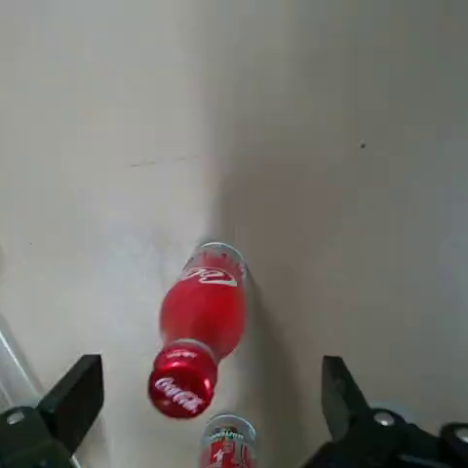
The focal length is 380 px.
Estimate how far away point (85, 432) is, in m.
0.12
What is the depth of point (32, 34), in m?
0.31
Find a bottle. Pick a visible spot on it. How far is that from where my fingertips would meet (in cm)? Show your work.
Where the fingertips would meet: at (214, 362), depth ≈ 15.6 cm
Bottle: at (204, 307), depth ≈ 20.5 cm
Forward = object depth − fingertip depth = 20.5 − 15.6 = 4.9 cm
Right of the fingertips ≈ -0.8 cm
Down from the fingertips ≈ -1.4 cm
Total distance = √(forward² + right² + down²) = √(4.9² + (-0.8)² + (-1.4)²) = 5.2 cm
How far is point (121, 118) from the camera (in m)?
0.32
